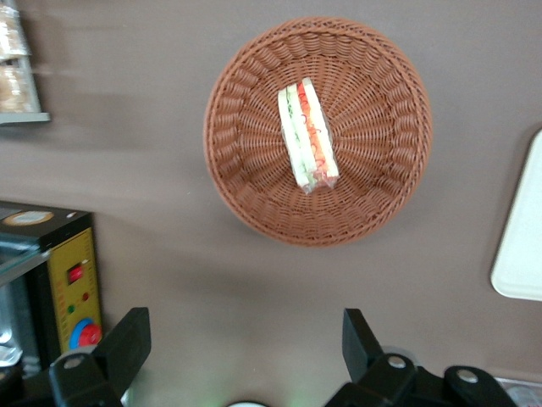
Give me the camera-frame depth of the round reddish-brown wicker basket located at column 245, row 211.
The round reddish-brown wicker basket located at column 245, row 211 sits about 18.5 inches away.
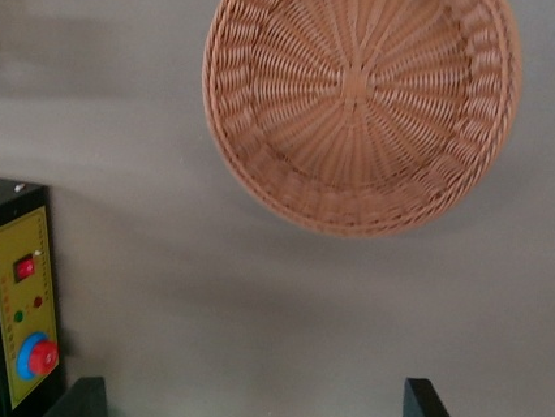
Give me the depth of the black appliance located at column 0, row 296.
The black appliance located at column 0, row 296 sits about 22.1 inches away.
